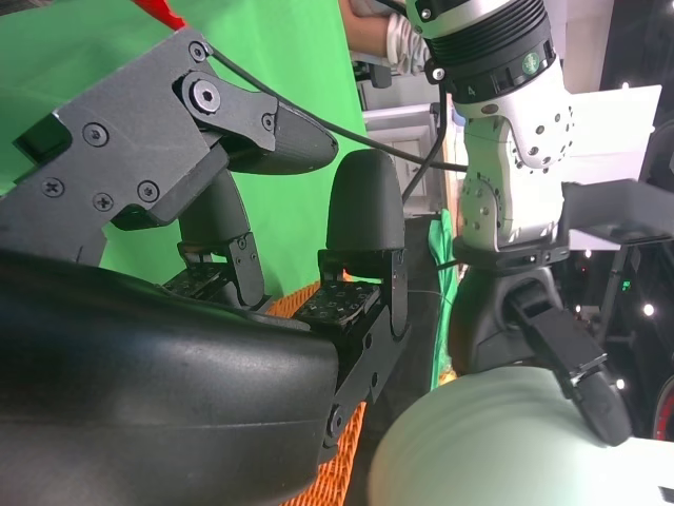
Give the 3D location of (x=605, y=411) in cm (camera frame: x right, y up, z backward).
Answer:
(16.0, -9.7, -24.7)

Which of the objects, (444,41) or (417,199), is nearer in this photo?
(444,41)

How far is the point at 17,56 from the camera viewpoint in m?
0.23

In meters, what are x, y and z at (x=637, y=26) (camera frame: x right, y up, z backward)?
(2.670, 2.044, -3.675)

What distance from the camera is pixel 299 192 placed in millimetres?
530

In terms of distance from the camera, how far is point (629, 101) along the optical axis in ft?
6.20

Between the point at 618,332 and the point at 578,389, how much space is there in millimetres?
5111

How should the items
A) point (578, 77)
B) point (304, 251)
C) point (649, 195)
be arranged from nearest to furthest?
point (649, 195), point (304, 251), point (578, 77)

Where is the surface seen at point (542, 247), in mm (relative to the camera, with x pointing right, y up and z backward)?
(136, 3, -278)

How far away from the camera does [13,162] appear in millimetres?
214

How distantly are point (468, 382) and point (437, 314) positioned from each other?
831 mm

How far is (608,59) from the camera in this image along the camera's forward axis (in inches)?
151.39

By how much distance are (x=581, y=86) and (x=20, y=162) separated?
16.068 ft

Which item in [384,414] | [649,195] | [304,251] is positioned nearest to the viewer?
[649,195]

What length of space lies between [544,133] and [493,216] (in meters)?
0.06

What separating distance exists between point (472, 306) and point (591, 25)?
4.67m

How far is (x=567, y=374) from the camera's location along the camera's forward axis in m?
0.25

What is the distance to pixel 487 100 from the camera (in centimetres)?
26.3

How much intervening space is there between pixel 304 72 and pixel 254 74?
141 mm

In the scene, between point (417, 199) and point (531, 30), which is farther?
point (417, 199)

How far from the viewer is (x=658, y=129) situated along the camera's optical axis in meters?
3.54

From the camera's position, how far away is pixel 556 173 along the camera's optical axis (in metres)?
0.28
